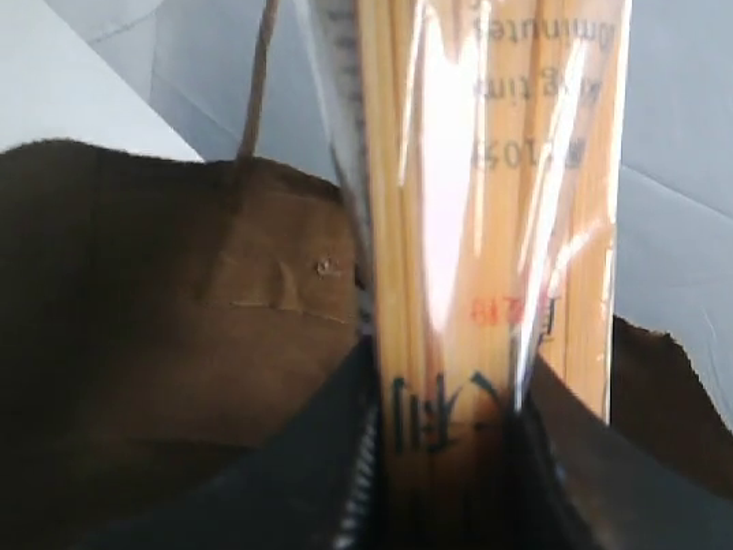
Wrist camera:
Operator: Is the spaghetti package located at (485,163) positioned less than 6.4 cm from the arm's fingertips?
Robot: Yes.
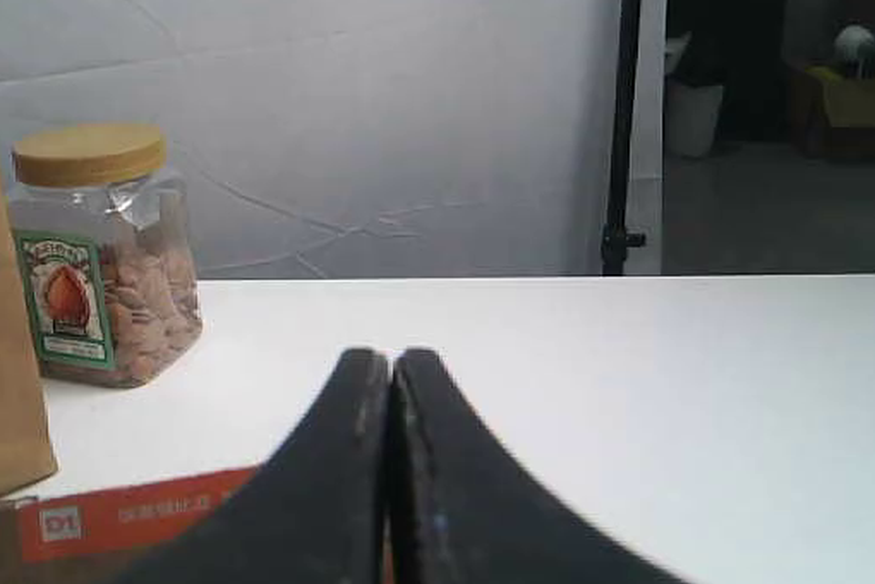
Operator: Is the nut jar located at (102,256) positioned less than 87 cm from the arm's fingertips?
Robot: Yes.
